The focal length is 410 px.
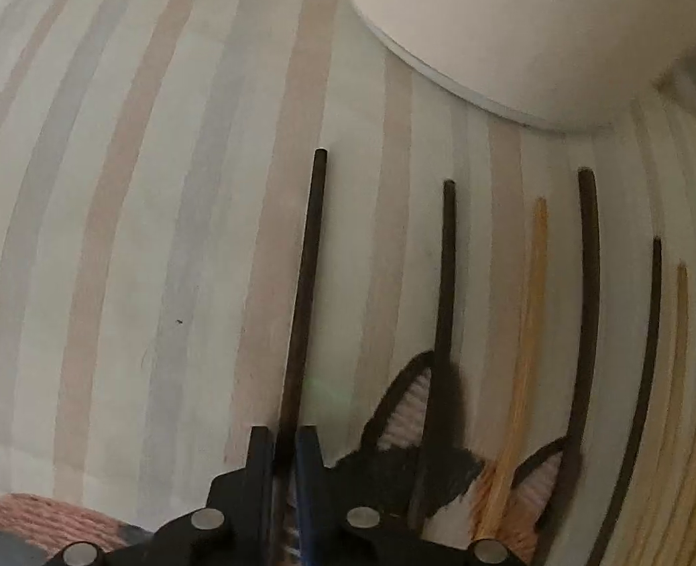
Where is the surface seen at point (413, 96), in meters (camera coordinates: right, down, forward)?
(0.025, -0.068, 0.138)

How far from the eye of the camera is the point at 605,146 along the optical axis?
5.74 inches

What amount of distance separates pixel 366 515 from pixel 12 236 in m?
0.145

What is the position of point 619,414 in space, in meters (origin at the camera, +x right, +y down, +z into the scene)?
(0.103, 0.044, 0.124)

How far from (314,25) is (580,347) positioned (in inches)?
6.07

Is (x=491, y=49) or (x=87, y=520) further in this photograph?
(x=491, y=49)

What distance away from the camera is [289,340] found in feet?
0.379

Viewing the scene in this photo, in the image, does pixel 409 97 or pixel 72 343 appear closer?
pixel 72 343

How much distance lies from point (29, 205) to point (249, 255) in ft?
0.282

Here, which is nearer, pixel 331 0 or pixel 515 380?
pixel 515 380

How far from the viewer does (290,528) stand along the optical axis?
10.5 cm

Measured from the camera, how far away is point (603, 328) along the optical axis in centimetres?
12.9

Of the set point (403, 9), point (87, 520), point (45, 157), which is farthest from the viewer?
point (403, 9)

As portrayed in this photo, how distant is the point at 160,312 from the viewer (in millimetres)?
113

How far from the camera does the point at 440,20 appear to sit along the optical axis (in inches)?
5.13

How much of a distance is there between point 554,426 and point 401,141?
0.348 ft

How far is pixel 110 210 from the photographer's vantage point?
117 mm

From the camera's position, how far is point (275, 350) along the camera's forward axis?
0.377ft

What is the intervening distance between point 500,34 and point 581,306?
98 millimetres

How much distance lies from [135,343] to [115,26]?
14.0 cm

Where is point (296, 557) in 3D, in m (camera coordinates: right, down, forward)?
(-0.013, 0.082, 0.103)

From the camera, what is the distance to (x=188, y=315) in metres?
0.114

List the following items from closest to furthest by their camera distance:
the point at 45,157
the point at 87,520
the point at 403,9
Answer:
the point at 87,520 → the point at 45,157 → the point at 403,9
